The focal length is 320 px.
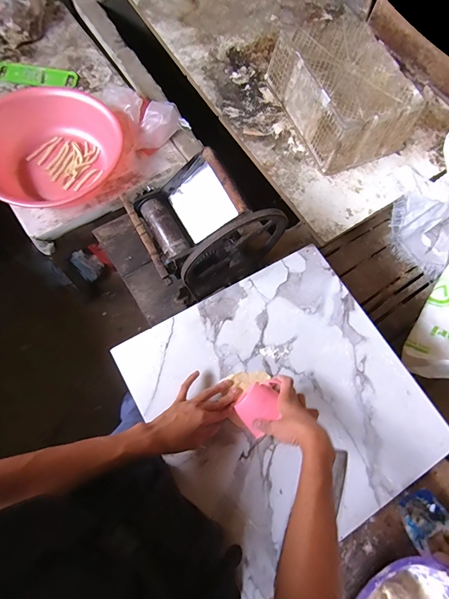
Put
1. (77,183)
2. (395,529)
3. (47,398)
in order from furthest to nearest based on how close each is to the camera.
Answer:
1. (47,398)
2. (77,183)
3. (395,529)

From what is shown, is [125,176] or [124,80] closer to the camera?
[125,176]

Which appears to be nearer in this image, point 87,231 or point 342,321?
point 342,321

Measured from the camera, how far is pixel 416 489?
1.890ft

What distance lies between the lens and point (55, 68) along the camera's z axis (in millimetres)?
1210

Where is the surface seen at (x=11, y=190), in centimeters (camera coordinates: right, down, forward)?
(-64.5, -33.0, 98.9)

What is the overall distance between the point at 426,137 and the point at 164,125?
934 mm

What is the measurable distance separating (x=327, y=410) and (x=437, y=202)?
0.891 metres

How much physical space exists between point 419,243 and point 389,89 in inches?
21.08

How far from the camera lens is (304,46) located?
1040mm

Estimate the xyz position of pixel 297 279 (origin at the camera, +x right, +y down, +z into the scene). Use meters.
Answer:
(0.162, -0.045, 0.711)

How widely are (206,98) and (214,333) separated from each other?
92.1 cm

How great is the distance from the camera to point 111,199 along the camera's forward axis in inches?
41.12

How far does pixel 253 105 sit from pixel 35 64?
80.9 centimetres

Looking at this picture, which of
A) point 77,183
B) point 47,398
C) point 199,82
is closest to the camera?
point 77,183

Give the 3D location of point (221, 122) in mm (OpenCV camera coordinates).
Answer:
(-12, -612, 1127)

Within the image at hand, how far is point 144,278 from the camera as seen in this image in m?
0.925

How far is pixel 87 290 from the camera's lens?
1.507m

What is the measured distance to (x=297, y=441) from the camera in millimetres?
457

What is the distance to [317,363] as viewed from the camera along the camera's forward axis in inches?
25.34

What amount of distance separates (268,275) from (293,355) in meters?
0.182

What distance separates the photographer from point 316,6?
136.6 centimetres

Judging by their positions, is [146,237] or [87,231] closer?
[146,237]
